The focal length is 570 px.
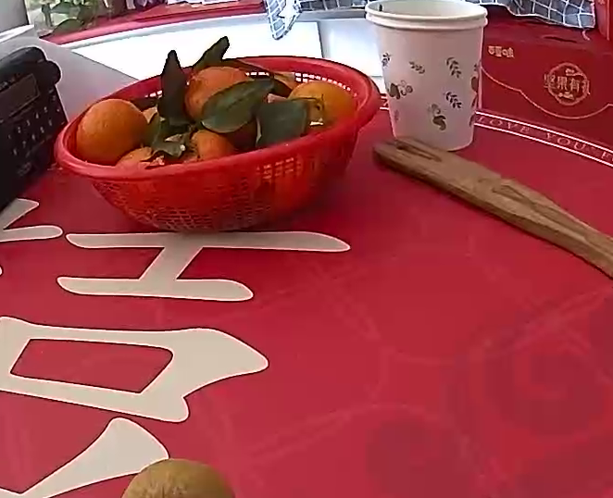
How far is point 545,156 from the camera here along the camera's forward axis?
1.081ft

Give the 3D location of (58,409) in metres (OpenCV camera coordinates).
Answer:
(-0.090, 0.057, 0.188)

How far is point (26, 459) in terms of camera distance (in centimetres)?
16.9

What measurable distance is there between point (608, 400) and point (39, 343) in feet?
0.740

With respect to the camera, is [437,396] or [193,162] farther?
[193,162]

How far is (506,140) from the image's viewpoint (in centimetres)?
34.8

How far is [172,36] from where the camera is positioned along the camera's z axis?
157.2 centimetres

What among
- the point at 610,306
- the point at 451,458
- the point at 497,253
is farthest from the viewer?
the point at 497,253

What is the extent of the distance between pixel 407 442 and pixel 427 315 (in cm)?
6.1

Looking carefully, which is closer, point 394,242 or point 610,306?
point 610,306

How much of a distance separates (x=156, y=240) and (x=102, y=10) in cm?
176.3

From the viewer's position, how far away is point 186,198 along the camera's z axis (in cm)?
24.5

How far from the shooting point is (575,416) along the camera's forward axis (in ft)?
0.566

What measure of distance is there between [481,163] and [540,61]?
3.277 feet

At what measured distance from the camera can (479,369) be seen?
192 millimetres

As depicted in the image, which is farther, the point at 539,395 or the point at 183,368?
the point at 183,368

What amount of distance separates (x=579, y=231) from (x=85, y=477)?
0.231m

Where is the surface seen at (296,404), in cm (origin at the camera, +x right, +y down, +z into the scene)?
(-0.3, 5.1, 18.5)

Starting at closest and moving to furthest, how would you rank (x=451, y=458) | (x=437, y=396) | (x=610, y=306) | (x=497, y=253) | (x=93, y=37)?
(x=451, y=458) < (x=437, y=396) < (x=610, y=306) < (x=497, y=253) < (x=93, y=37)

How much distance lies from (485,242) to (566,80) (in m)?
1.092

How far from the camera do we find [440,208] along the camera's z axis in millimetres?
281

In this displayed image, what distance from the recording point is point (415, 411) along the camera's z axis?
0.179 meters

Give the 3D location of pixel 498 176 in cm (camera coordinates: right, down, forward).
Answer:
(10.2, -4.1, 29.0)
